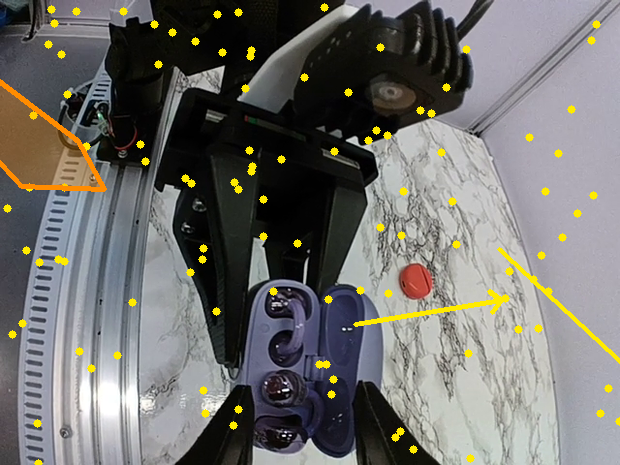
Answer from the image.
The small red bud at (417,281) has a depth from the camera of forty-three centimetres.
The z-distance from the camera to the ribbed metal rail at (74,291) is twenty-eight centimetres.
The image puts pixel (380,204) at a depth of forty-nine centimetres.
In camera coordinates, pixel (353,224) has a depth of fourteen centimetres.
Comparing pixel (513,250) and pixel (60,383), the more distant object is pixel (513,250).
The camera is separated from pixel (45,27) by thirty-nine centimetres.
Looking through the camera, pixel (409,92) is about eight centimetres away.
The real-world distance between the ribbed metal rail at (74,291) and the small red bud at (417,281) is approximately forty-one centimetres.
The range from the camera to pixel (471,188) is sixty-one centimetres.
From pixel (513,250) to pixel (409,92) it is sixty-six centimetres.
